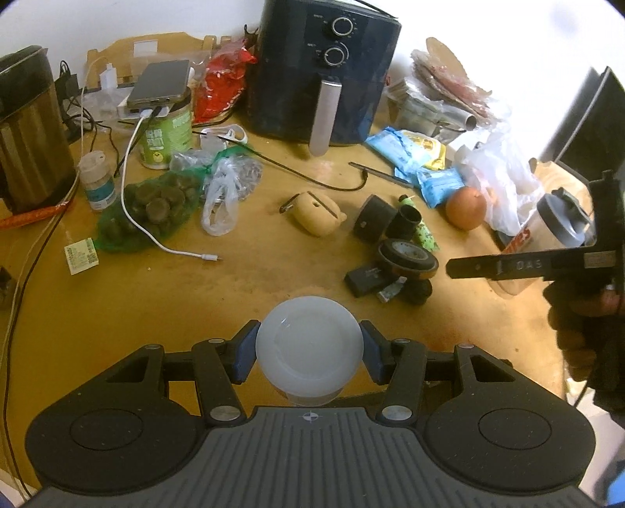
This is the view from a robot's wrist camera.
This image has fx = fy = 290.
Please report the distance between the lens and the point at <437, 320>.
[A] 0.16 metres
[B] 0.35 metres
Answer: [B] 0.35 metres
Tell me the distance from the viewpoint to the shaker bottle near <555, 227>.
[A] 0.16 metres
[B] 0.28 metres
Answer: [B] 0.28 metres
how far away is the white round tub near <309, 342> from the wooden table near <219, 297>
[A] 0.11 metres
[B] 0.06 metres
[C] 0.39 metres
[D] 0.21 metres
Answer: [D] 0.21 metres
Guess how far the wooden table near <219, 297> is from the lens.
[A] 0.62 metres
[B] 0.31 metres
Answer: [B] 0.31 metres
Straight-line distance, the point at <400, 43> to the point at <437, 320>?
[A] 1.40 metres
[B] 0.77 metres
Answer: [B] 0.77 metres
